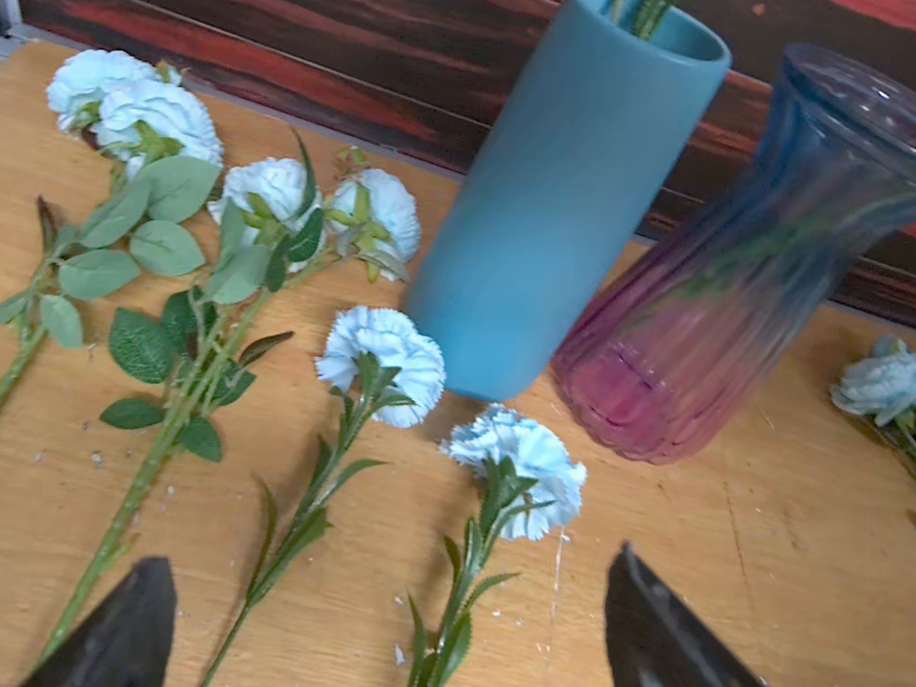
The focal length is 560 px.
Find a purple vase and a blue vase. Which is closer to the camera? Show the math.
Purple vase: at (681, 336), depth ≈ 29.8 cm
Blue vase: at (609, 97), depth ≈ 22.4 cm
Depths: 22.4 < 29.8
Answer: blue vase
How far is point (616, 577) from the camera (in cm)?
9.0
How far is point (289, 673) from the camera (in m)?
0.23
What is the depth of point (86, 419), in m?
0.28
